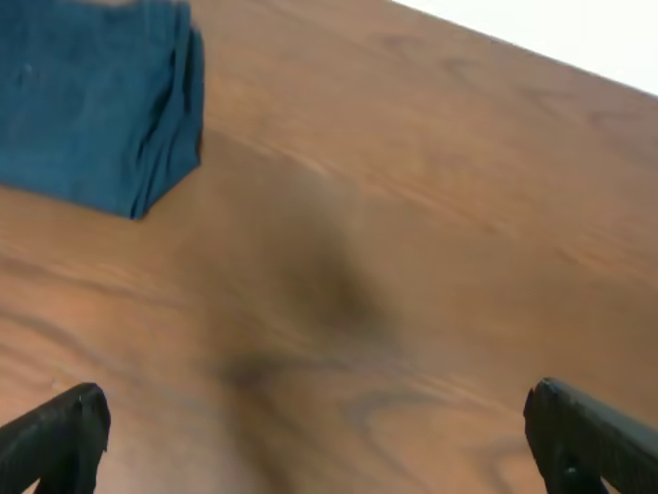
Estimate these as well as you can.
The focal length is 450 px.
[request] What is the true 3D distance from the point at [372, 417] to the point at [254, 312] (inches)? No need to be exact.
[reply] ~5 inches
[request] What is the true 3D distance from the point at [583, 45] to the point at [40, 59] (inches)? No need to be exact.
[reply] ~27 inches
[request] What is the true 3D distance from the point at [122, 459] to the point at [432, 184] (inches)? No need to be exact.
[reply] ~15 inches
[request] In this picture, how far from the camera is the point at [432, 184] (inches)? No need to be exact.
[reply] ~19 inches
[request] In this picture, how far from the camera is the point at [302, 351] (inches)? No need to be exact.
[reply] ~14 inches
